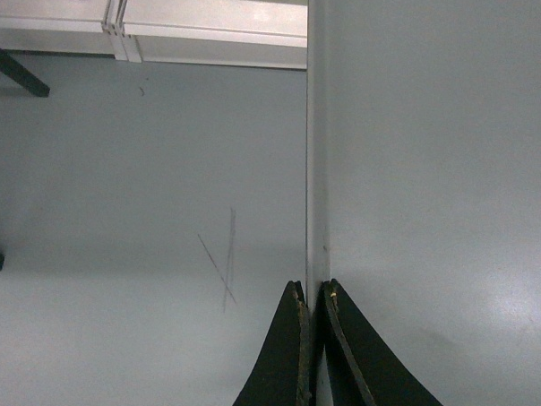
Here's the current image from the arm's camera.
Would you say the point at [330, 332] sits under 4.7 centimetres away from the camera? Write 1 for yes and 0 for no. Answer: 0
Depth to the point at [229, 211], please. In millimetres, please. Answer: Somewhere near 1023 millimetres.
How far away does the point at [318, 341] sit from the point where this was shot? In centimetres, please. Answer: Roughly 8.9 centimetres.
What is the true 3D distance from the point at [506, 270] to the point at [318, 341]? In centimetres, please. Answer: It's about 6.6 centimetres.
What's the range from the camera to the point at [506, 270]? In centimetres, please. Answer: Maybe 10.9 centimetres.
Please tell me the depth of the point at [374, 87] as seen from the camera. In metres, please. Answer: Maybe 0.130 metres.
